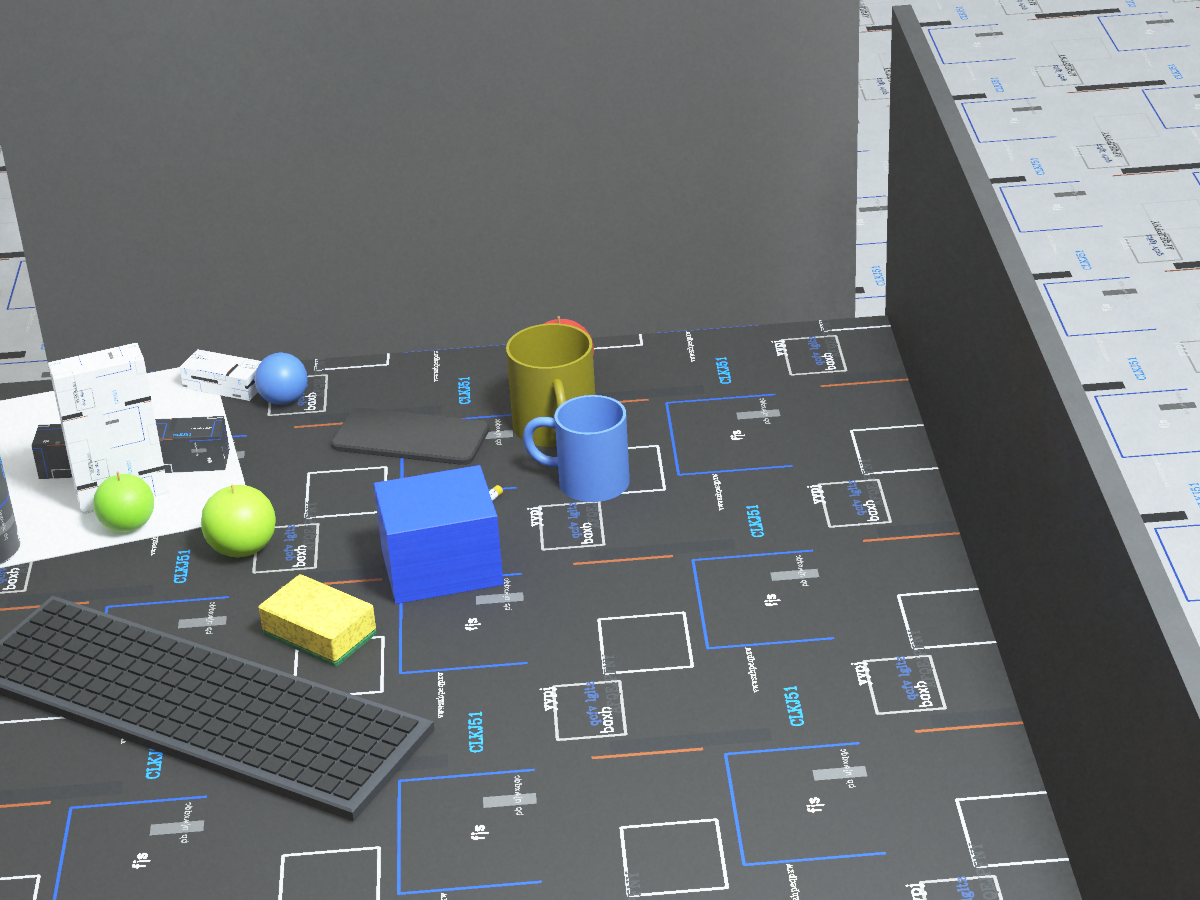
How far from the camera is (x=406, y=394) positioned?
252.7 cm

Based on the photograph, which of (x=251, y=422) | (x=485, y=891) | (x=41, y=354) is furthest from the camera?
(x=41, y=354)

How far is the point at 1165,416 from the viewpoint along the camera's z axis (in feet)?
12.282

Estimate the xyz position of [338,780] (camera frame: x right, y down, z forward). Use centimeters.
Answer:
(-22.4, 28.4, 198.7)

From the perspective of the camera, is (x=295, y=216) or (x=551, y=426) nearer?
(x=551, y=426)

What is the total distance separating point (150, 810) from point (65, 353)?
3.619 feet

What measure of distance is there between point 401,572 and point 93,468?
0.368 meters

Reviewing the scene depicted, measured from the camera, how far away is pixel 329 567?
2271mm

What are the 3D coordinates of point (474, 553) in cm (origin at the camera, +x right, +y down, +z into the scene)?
(-11.9, 9.9, 220.5)

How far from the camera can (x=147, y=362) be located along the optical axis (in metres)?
2.978

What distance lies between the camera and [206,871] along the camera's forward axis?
1927 millimetres

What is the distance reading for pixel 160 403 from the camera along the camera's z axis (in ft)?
8.316

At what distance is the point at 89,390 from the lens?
2294mm

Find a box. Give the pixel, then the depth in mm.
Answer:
(107,420), 2319 mm

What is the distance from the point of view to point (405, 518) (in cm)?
219.0

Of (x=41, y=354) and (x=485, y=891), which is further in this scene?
(x=41, y=354)

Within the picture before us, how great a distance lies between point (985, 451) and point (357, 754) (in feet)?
2.056

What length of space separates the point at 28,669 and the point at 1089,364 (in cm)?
223.4
